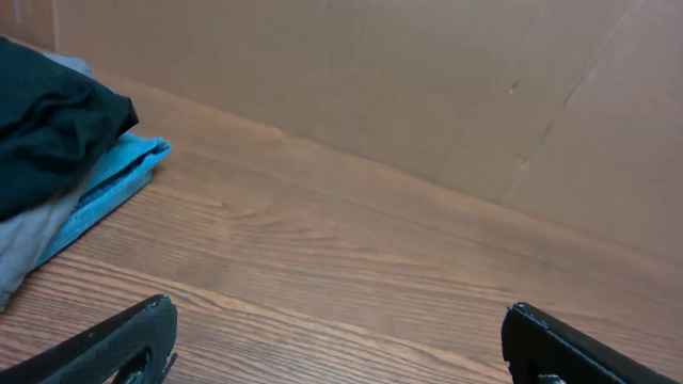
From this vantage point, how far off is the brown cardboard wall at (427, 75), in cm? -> 56.4 cm
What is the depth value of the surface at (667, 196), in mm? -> 679 mm
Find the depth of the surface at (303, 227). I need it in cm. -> 40.0 cm
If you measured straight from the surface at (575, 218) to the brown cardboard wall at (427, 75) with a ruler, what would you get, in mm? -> 438 mm
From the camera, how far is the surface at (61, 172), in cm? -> 23.7 cm
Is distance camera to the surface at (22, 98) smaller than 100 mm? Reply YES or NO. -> NO
